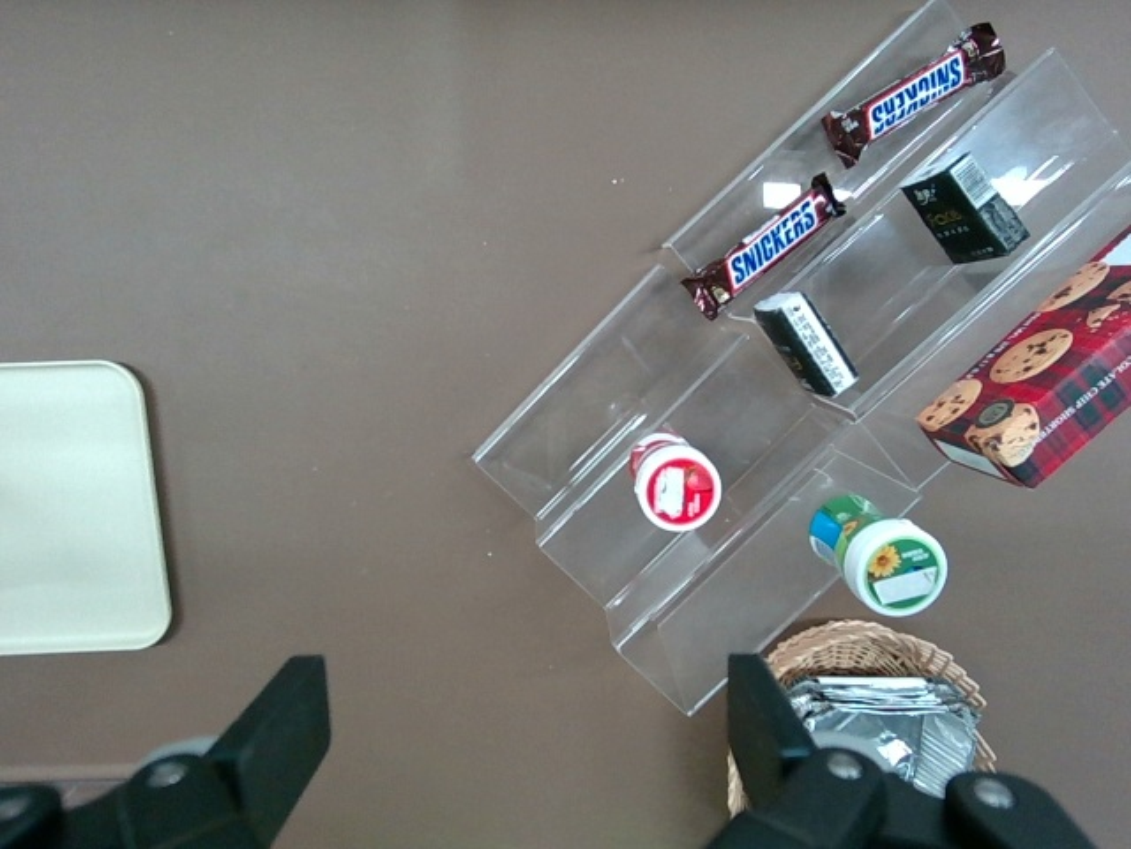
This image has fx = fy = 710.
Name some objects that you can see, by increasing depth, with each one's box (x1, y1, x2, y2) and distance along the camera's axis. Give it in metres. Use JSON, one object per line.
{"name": "green white round container", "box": [809, 493, 949, 617], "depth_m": 0.368}
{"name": "red white round container", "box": [629, 433, 723, 532], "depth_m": 0.413}
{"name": "chocolate candy bar", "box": [755, 292, 859, 398], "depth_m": 0.424}
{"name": "small black box", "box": [901, 154, 1030, 264], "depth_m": 0.432}
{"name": "chocolate candy bar", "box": [682, 173, 845, 320], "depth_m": 0.504}
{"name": "clear plastic organizer", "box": [474, 53, 1127, 713], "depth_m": 0.537}
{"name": "clear plastic organizer", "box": [664, 0, 1011, 278], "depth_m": 0.578}
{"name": "wicker basket", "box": [728, 621, 997, 815], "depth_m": 0.618}

